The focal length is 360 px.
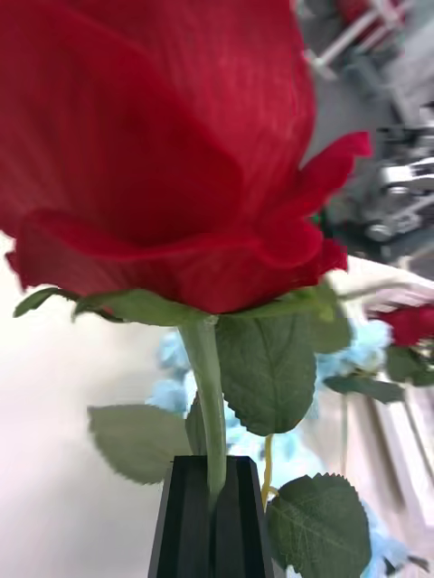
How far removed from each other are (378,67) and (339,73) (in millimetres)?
1411

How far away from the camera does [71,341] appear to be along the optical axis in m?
0.29

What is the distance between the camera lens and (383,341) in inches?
16.03

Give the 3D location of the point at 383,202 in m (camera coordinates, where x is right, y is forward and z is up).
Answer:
(0.973, 2.033, 0.500)

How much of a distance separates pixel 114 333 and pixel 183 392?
0.308ft

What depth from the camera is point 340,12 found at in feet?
13.97

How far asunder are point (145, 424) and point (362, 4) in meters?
5.39

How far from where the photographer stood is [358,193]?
2350mm

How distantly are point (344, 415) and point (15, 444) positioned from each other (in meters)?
0.41

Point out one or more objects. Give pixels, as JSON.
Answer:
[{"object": "serrated leaf", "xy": [264, 365]}]

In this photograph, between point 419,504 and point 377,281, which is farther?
point 377,281

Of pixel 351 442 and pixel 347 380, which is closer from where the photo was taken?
pixel 347 380

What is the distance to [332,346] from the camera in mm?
311

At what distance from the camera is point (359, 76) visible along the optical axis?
460.7 cm

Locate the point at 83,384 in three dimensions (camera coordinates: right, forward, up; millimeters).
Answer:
(-106, 285, -77)

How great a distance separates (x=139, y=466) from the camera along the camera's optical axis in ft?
0.93

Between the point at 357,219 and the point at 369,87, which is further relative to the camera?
the point at 369,87

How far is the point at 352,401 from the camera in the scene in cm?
52.4
